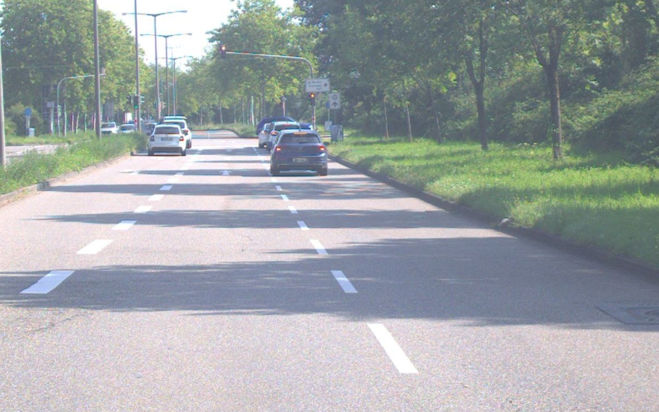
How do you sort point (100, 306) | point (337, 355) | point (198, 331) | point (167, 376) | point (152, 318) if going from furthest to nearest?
1. point (100, 306)
2. point (152, 318)
3. point (198, 331)
4. point (337, 355)
5. point (167, 376)

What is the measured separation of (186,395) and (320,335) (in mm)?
3243

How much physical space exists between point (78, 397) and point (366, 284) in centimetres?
794

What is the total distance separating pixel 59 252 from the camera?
23.0m

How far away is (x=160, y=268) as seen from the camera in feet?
66.6

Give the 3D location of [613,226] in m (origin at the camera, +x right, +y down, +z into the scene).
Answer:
(3.45, 0.24, 23.00)

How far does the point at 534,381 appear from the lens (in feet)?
37.1

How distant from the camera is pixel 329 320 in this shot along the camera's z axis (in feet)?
49.2

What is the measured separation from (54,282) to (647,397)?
909cm

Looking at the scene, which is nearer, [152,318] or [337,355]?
[337,355]

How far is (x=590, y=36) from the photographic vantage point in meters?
47.7

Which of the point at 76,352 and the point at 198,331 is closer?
the point at 76,352

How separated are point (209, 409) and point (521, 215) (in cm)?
2020

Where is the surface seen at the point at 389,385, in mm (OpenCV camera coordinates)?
(353, 1057, 11221)

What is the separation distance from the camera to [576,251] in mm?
23910

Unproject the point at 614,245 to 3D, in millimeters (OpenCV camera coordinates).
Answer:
(3335, 458, 22198)

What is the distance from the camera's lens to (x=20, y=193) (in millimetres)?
39181

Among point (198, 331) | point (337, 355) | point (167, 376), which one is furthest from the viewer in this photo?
point (198, 331)

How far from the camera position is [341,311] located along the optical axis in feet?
51.8

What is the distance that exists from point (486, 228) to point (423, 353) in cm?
1669

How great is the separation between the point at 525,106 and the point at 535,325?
6355 cm

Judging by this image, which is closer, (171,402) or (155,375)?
(171,402)

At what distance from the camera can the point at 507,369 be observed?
11964mm
